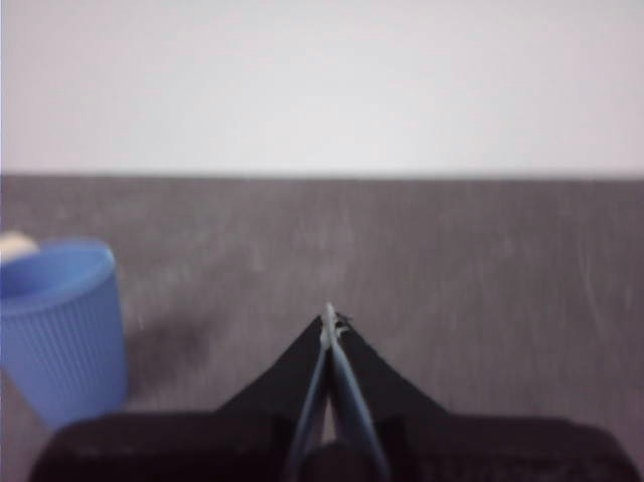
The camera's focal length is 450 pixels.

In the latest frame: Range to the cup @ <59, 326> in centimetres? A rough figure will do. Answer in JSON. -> {"answer_cm": 25}
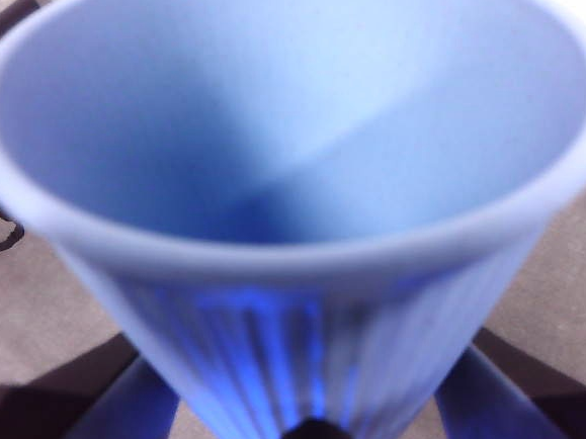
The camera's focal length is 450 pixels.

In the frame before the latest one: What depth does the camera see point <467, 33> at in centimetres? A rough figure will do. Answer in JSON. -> {"answer_cm": 63}
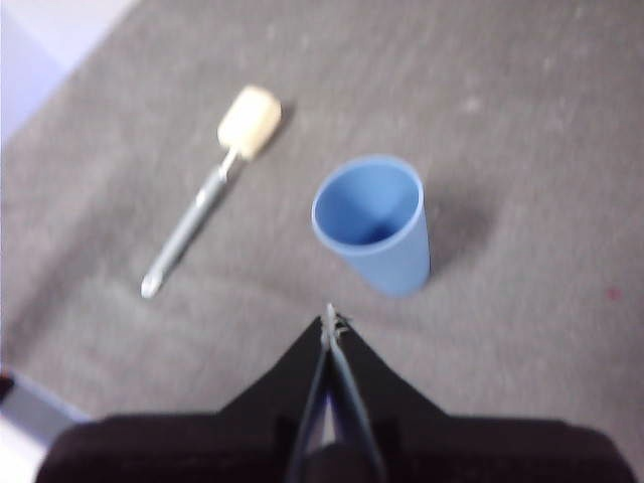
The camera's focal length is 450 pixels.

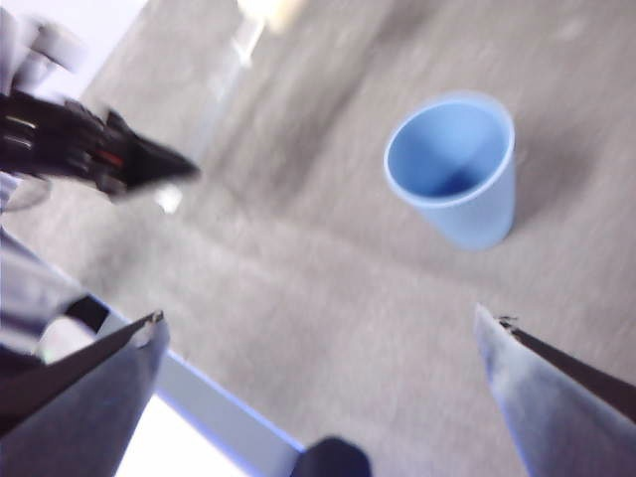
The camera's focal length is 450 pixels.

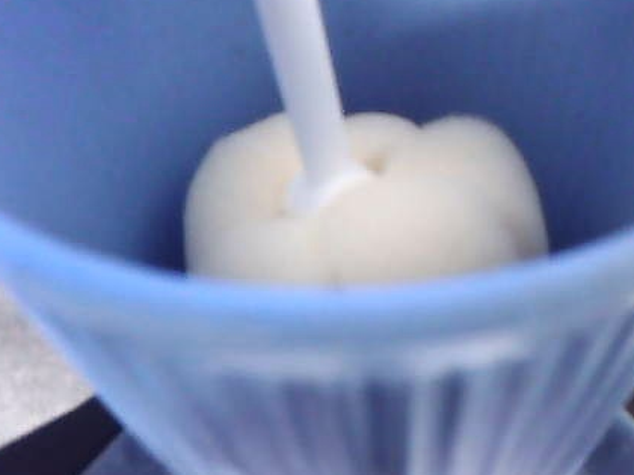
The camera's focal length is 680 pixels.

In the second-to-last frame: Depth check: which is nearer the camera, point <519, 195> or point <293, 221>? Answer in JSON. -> {"answer": "point <519, 195>"}
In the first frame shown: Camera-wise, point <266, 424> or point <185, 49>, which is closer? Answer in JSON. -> {"answer": "point <266, 424>"}
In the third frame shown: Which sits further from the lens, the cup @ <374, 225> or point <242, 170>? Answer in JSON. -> {"answer": "point <242, 170>"}
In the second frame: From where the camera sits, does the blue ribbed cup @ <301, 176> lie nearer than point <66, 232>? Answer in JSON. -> {"answer": false}
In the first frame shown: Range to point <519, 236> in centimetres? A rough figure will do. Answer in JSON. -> {"answer_cm": 52}
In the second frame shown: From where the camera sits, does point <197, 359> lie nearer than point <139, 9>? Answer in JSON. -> {"answer": true}
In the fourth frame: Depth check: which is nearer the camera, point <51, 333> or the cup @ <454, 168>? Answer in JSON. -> {"answer": "cup @ <454, 168>"}
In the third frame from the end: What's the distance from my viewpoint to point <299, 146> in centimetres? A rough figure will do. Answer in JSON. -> {"answer_cm": 53}
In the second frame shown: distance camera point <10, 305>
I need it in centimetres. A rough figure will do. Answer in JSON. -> {"answer_cm": 40}
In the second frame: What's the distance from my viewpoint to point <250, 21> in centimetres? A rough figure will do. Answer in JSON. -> {"answer_cm": 10}
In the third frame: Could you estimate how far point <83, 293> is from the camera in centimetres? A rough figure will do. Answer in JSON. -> {"answer_cm": 52}
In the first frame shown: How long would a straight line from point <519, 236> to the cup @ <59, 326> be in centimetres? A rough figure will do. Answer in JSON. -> {"answer_cm": 45}
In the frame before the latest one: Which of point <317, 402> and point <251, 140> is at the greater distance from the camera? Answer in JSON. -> {"answer": "point <251, 140>"}
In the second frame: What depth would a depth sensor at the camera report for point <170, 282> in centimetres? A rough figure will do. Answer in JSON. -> {"answer_cm": 5}
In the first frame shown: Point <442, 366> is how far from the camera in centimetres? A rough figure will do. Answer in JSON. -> {"answer_cm": 33}
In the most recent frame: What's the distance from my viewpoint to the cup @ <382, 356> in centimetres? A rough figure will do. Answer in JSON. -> {"answer_cm": 6}
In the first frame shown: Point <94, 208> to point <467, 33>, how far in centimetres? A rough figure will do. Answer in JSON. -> {"answer_cm": 59}
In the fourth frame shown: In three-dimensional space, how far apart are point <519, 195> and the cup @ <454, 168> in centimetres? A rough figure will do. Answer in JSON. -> {"answer_cm": 6}
